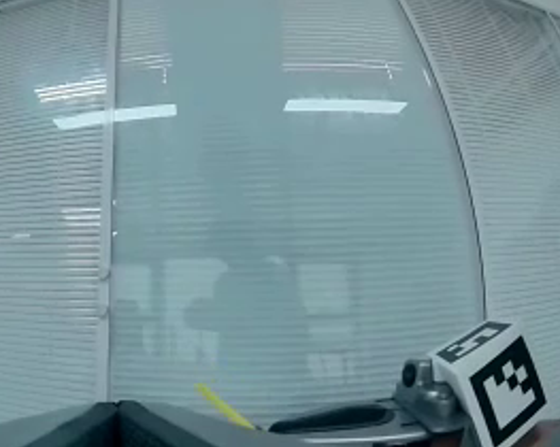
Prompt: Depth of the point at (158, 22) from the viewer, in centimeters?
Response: 100.0

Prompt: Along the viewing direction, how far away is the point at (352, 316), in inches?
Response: 34.8

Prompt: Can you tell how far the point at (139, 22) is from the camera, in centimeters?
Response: 98.5

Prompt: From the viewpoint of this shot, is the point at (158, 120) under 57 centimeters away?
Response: No.

